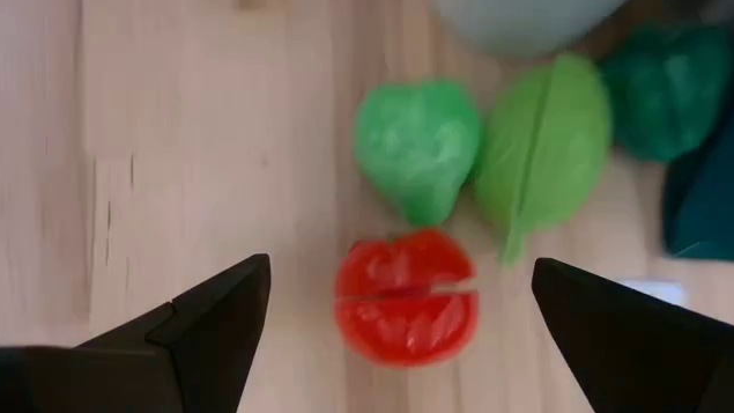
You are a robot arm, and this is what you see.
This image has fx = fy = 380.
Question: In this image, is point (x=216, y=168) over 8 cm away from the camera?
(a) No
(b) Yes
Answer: (b) Yes

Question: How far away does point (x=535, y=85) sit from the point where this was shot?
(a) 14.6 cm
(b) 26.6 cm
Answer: (a) 14.6 cm

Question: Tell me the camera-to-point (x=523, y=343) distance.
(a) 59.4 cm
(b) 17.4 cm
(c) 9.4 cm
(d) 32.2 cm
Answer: (b) 17.4 cm

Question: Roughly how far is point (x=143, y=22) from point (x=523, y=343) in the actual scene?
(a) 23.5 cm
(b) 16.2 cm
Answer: (a) 23.5 cm

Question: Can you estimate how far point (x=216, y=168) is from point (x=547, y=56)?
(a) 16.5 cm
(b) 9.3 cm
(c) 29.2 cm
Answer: (a) 16.5 cm

